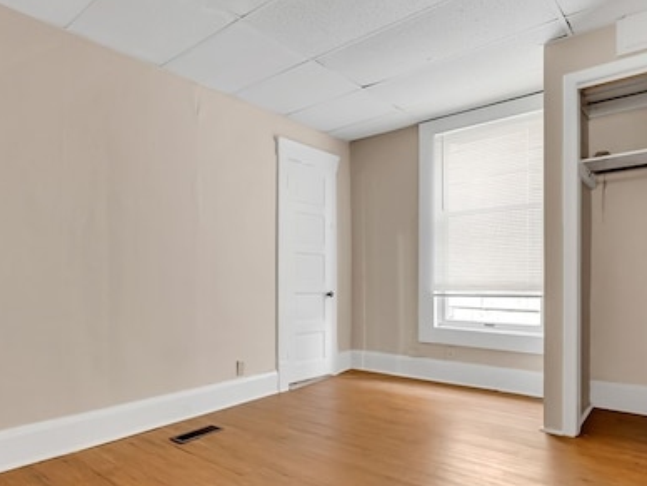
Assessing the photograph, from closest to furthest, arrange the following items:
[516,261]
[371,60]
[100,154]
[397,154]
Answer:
[100,154]
[371,60]
[516,261]
[397,154]

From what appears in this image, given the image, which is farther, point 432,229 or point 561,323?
point 432,229

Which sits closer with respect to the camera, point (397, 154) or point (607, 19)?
point (607, 19)

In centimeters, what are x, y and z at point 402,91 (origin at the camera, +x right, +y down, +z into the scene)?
(63, -125, 382)

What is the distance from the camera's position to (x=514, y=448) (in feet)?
8.90

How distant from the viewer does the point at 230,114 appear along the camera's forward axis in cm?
370

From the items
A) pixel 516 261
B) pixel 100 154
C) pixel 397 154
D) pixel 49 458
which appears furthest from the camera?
pixel 397 154

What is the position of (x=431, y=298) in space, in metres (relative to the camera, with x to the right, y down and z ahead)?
(1.05, 0.57, 4.50)

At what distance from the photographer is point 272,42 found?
9.60 feet

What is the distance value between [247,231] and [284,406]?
1.52m

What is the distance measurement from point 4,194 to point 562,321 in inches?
137

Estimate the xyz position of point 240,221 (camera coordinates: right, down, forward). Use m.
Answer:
(-0.73, -0.18, 3.72)

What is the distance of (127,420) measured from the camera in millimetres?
2696

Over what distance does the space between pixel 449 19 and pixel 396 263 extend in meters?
2.51

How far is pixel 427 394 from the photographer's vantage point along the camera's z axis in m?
3.89

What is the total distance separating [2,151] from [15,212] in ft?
1.12

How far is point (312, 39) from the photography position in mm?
2918

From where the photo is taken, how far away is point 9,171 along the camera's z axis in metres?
2.29

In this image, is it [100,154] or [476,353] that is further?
[476,353]

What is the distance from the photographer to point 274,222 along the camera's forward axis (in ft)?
13.3

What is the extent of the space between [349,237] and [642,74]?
9.36 ft

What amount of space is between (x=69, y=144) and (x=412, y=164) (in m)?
3.29

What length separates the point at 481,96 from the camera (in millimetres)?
4012
